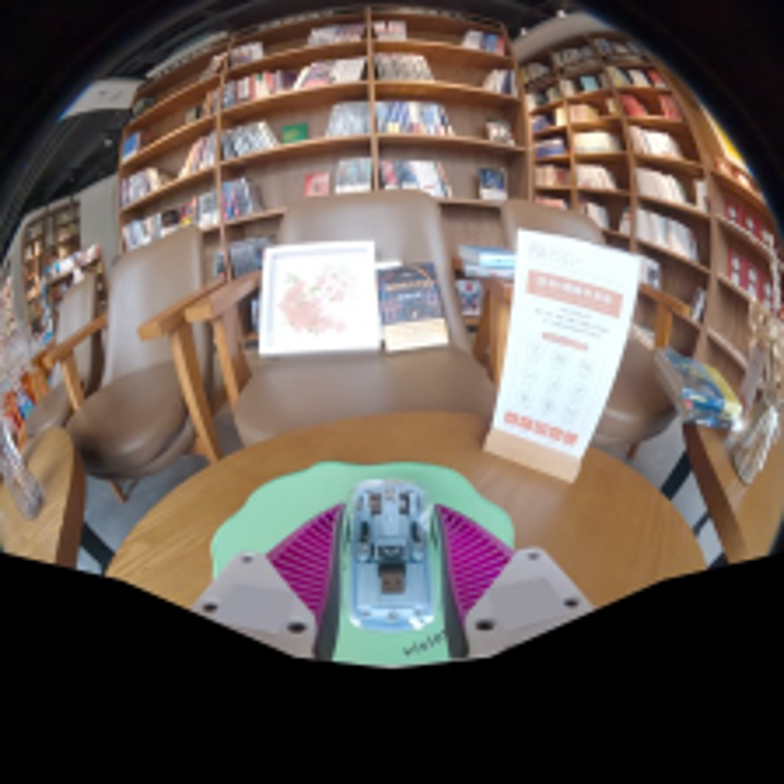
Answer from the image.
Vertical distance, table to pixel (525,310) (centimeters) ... 14.8
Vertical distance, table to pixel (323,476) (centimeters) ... 0.0
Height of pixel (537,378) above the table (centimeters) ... 8.9
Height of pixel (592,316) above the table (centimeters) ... 16.0
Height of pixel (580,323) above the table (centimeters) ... 15.2
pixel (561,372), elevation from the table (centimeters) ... 10.4
